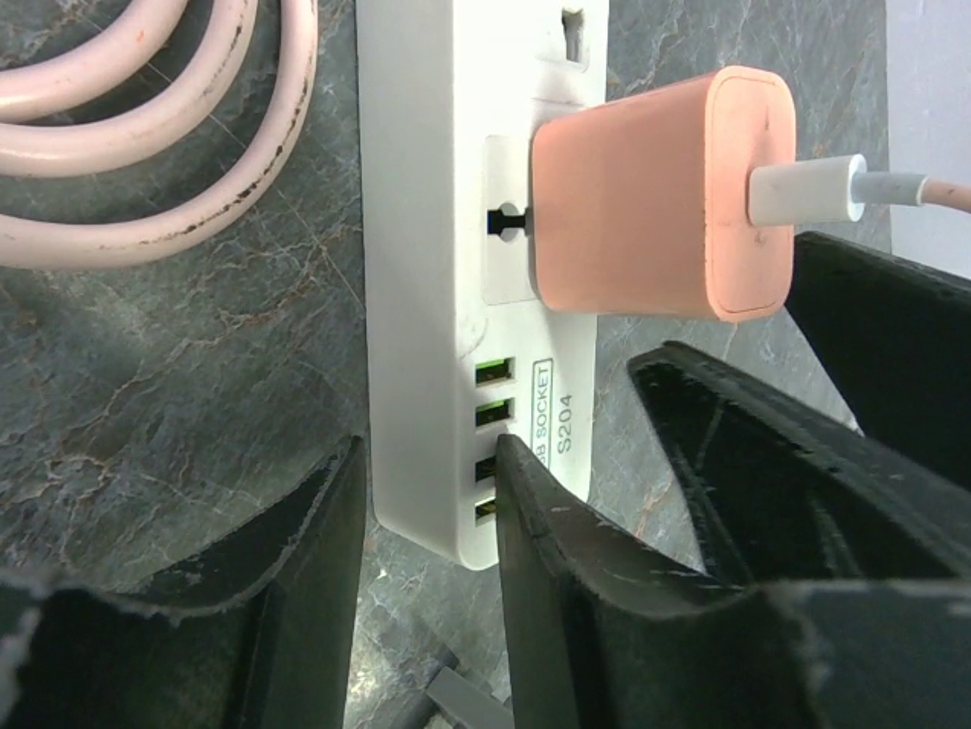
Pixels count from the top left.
Determine if the white socket strip sits right or left of the pink plug in the picture.
left
Is the pink plug over 30 millimetres wide?
Yes
